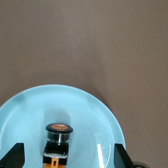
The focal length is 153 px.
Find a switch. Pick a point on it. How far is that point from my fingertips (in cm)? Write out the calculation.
Where the fingertips would meet: at (69, 151), depth ≈ 16.4 cm
Switch: at (56, 152), depth ≈ 18.3 cm
Ahead = object depth - fingertip depth = 18.3 - 16.4 = 1.9 cm
Right of the fingertips ≈ -1.7 cm
Down from the fingertips ≈ 0.8 cm
Total distance = √(ahead² + right² + down²) = √(1.9² + (-1.7)² + 0.8²) = 2.7 cm
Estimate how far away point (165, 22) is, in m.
0.204
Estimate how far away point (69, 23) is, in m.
0.201
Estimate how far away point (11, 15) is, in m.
0.198
